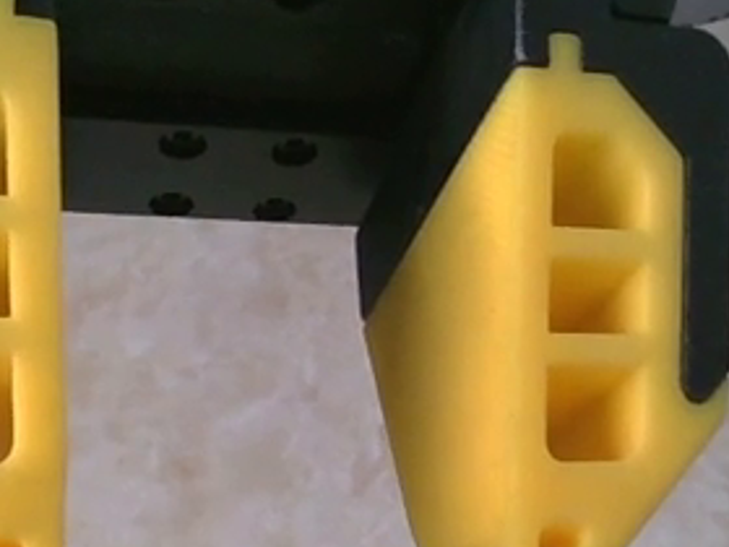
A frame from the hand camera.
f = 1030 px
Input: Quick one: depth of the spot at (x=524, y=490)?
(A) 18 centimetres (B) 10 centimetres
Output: (B) 10 centimetres
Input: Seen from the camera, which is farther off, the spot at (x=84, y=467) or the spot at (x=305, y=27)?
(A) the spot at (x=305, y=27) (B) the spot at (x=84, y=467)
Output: (B) the spot at (x=84, y=467)
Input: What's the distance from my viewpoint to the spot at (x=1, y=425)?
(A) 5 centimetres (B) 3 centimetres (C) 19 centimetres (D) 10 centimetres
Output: (D) 10 centimetres
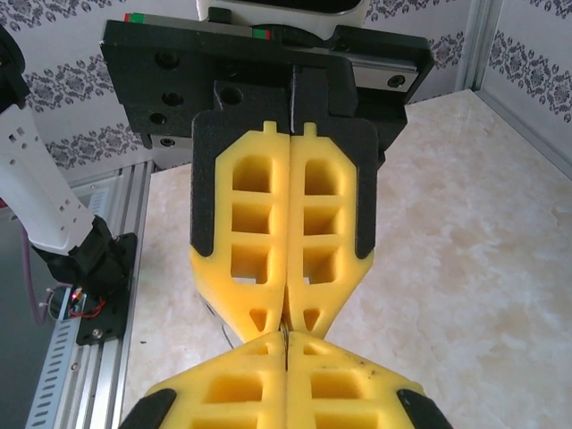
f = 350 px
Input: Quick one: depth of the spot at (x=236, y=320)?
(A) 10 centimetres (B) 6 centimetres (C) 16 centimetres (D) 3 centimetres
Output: (A) 10 centimetres
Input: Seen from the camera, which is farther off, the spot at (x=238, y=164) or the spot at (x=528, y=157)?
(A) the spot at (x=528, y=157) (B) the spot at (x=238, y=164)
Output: (A) the spot at (x=528, y=157)
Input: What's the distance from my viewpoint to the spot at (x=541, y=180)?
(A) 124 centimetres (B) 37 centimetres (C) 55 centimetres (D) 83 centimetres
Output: (C) 55 centimetres
